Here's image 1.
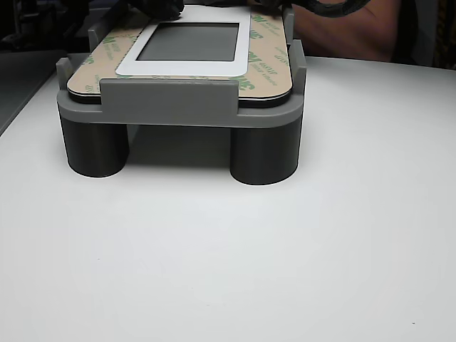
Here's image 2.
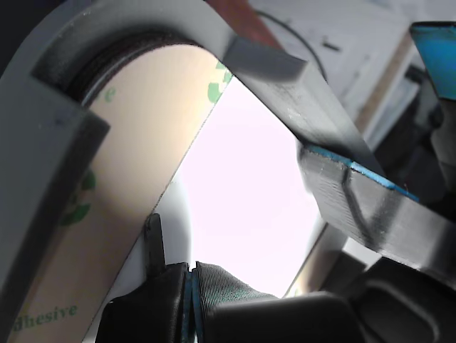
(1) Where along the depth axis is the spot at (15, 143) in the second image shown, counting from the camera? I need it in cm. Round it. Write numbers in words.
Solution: Seven centimetres.
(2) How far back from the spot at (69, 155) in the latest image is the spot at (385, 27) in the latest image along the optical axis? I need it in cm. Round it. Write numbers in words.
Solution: One hundred eighty-three centimetres.
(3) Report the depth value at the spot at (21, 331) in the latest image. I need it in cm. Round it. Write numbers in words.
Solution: Nine centimetres.
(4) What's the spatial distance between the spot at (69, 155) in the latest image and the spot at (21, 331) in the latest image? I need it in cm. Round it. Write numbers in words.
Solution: Five centimetres.
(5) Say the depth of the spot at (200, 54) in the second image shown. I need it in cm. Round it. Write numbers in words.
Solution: Ten centimetres.
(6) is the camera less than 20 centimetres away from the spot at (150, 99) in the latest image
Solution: Yes.
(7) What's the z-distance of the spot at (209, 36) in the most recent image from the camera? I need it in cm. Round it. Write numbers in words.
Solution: Eleven centimetres.
